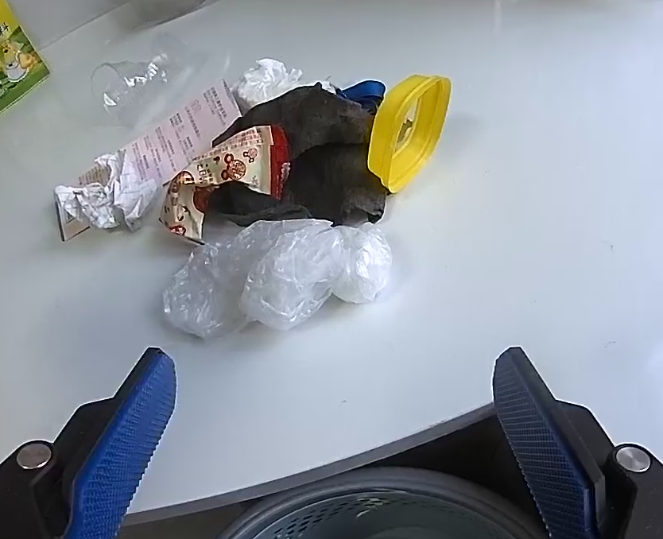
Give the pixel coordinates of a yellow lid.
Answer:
(411,131)

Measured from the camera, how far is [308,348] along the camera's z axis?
272 mm

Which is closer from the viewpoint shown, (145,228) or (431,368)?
(431,368)

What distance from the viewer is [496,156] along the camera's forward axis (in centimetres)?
31.3

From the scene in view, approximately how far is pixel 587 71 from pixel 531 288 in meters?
0.213

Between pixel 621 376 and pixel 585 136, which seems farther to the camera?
pixel 585 136

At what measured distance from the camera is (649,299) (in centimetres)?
23.6

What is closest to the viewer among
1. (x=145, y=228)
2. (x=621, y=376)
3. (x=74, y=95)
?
(x=621, y=376)

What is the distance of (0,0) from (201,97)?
1.339ft

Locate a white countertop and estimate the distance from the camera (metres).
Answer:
[570, 174], 0.292 metres

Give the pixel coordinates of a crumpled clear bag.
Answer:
(285, 278)

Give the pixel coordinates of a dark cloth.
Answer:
[325,144]

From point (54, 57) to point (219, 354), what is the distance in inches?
21.05

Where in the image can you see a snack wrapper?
(221,174)

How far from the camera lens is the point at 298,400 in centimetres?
25.7

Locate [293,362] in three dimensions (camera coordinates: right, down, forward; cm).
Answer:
(-2.1, 5.2, 26.9)

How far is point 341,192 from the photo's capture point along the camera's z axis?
0.991 ft

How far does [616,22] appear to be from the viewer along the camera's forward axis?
1.201ft

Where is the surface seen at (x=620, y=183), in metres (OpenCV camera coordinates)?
(0.191, -0.055, 0.279)

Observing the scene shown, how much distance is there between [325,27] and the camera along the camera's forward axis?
1.467ft

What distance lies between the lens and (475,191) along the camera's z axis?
301 mm

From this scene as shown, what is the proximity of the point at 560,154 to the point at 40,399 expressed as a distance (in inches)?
15.72
